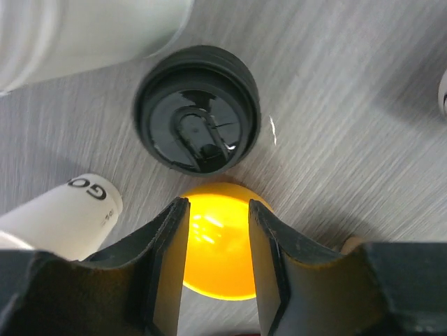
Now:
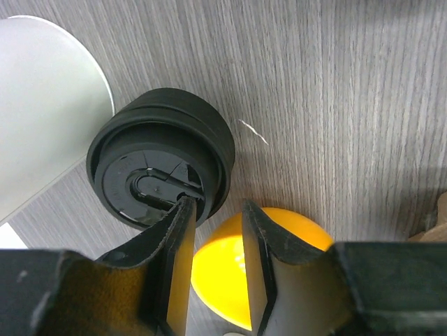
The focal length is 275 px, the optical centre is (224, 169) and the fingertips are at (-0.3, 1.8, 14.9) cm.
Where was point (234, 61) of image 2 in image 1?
[299, 76]
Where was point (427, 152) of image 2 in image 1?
[362, 207]
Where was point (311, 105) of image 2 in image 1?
[323, 137]
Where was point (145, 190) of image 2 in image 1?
[186, 127]
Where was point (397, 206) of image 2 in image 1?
[322, 233]
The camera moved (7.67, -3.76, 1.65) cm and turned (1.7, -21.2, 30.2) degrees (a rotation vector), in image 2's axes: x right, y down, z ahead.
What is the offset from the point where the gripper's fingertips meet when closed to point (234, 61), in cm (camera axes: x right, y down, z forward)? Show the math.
In image 1: (299, 76)
Lens distortion: small
With the camera's turn undone = (299, 76) rotated by (-1.7, 21.2, -30.2) degrees = (351, 15)
Shift in x = 351 - 234 = 117 px
Pixels from centre = 351 - 224 = 127 px
Depth = (focal length * move right - pixels from centre * move ahead) / shift = (275 * 7.67 - 127 * 1.65) / 117 = (2109.25 - 209.55) / 117 = 1899.7 / 117 = 16.2 cm
Right of the camera = (x - centre x) * depth / focal length = (234 - 224) * 16.2 / 275 = 0.6 cm
Down from the camera = (y - centre y) * depth / focal length = (61 - 169) * 16.2 / 275 = -6.4 cm
Offset = (right, down, depth) - fingertips = (0.6, -6.4, 16.2) - (-0.3, 1.8, 14.9) = (0.9, -8.2, 1.3) cm
Is that point where the fingertips would close? no
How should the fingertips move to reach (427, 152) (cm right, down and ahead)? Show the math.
In image 1: (362, 207)
Lens distortion: small
With the camera's turn undone = (362, 207) rotated by (-1.7, 21.2, -30.2) degrees = (526, 97)
Shift in x = 526 - 427 = 99 px
Pixels from centre = 526 - 224 = 302 px
Depth = (focal length * move right - pixels from centre * move ahead) / shift = (275 * 7.67 - 302 * 1.65) / 99 = (2109.25 - 498.3) / 99 = 1610.95 / 99 = 16.3 cm
Right of the camera: about 12.2 cm
Down from the camera: about -1.0 cm
Offset = (right, down, depth) - fingertips = (12.2, -1.0, 16.3) - (-0.3, 1.8, 14.9) = (12.5, -2.8, 1.4) cm
Is that point where the fingertips would close? no
